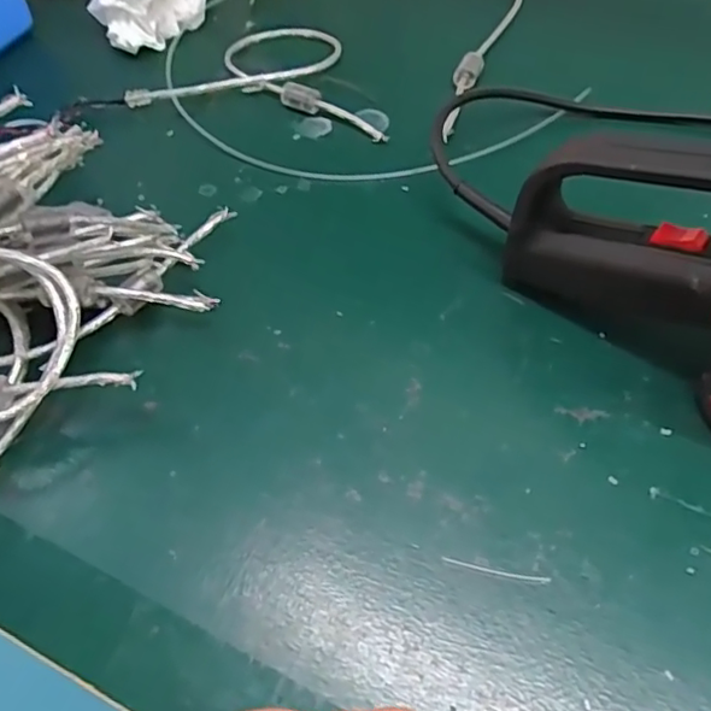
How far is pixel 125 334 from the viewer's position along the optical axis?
367 millimetres

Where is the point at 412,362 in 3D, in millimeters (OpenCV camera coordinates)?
(30, 3, 350)

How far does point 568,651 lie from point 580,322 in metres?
0.165

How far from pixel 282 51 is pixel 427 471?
365 mm

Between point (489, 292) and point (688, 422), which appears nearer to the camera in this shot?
point (688, 422)

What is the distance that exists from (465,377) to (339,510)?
0.312 ft

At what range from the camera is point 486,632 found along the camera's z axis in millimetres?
274

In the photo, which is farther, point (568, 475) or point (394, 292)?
point (394, 292)

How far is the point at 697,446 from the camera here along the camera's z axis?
316mm

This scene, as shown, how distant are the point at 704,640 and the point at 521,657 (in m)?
0.073

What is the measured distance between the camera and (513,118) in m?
0.450

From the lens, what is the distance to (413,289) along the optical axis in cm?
37.7

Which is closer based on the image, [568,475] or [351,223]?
[568,475]

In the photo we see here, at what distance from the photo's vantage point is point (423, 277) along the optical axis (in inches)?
14.99

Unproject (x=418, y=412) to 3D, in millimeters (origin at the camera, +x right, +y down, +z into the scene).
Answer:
(31, 28, 334)

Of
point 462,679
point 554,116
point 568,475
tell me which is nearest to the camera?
point 462,679

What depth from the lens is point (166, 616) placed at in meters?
0.281

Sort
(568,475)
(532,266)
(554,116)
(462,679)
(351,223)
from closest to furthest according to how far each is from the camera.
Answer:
1. (462,679)
2. (568,475)
3. (532,266)
4. (351,223)
5. (554,116)

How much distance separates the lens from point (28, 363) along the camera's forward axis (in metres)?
0.339

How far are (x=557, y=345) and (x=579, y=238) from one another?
0.056 metres

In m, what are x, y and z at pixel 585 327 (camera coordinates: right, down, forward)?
(0.121, -0.015, 0.354)

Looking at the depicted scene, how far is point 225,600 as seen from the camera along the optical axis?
28.3 cm

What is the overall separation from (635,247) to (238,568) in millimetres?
230
